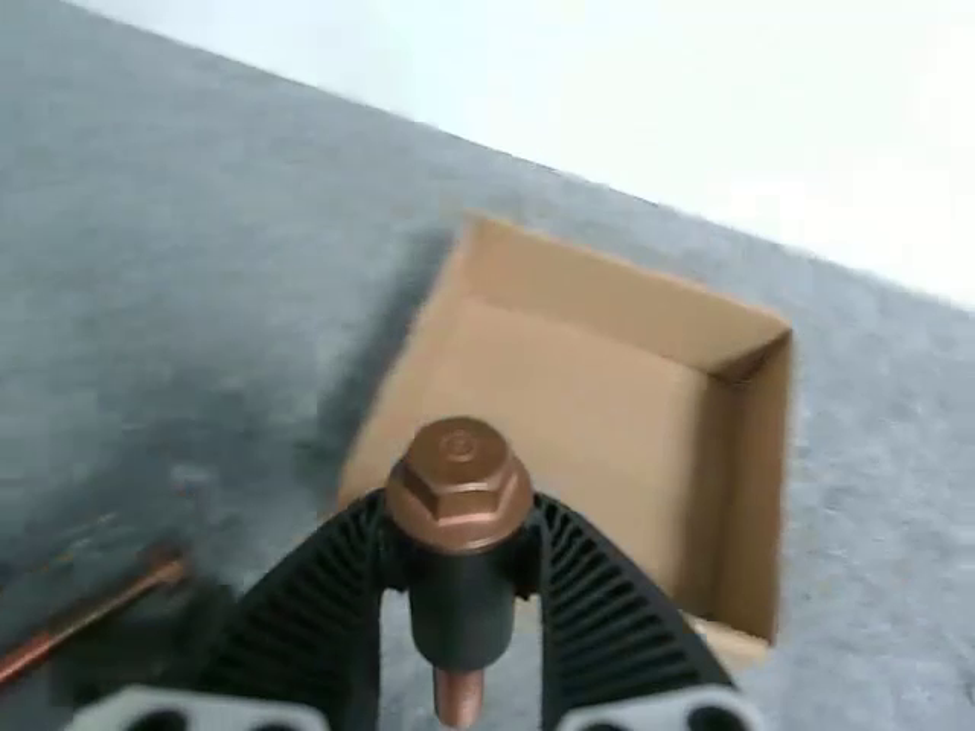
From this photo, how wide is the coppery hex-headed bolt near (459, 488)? Approximately 2.1 cm.
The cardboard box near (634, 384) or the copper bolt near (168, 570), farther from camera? My answer is the cardboard box.
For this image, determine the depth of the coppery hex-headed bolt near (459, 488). Estimated at 10.1 cm.
